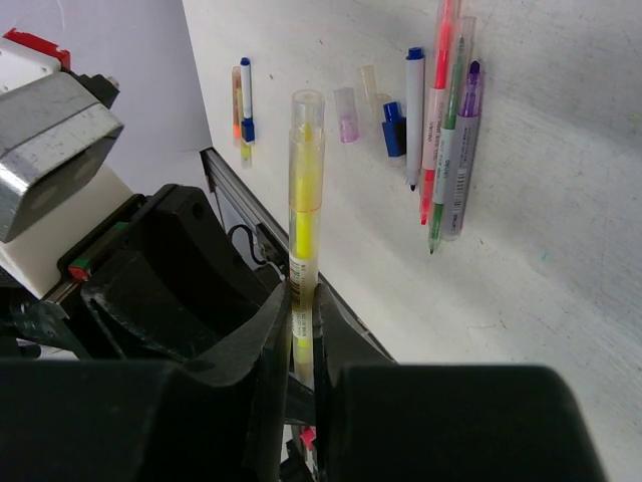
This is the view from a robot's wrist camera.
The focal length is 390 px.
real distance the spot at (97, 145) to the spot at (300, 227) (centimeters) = 7.0
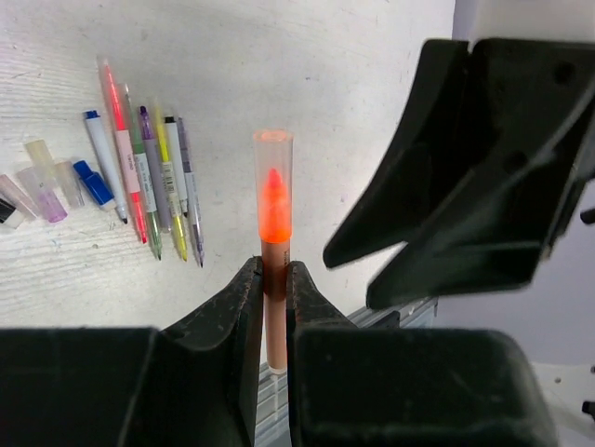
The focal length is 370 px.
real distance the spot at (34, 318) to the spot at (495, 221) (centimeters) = 30.1
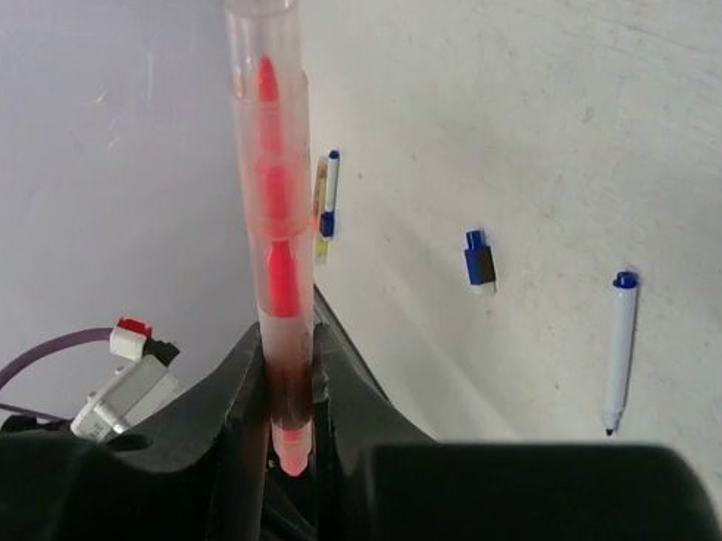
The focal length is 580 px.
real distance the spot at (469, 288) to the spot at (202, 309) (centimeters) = 61.3
